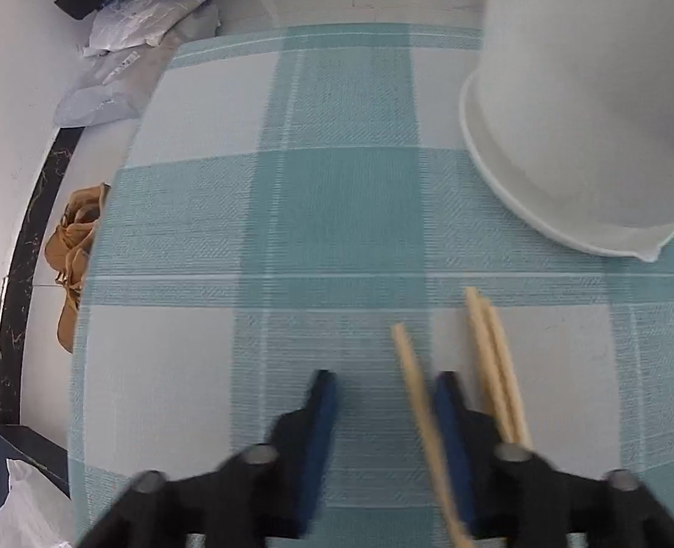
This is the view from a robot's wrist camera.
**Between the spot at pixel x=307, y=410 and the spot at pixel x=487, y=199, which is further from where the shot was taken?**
spot at pixel x=487, y=199

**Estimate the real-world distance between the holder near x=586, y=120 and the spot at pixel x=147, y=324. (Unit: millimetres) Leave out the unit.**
166

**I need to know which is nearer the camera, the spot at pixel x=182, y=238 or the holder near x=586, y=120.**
holder near x=586, y=120

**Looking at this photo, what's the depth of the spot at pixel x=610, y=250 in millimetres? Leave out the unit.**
111

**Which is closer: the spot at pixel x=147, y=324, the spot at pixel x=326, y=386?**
spot at pixel x=326, y=386

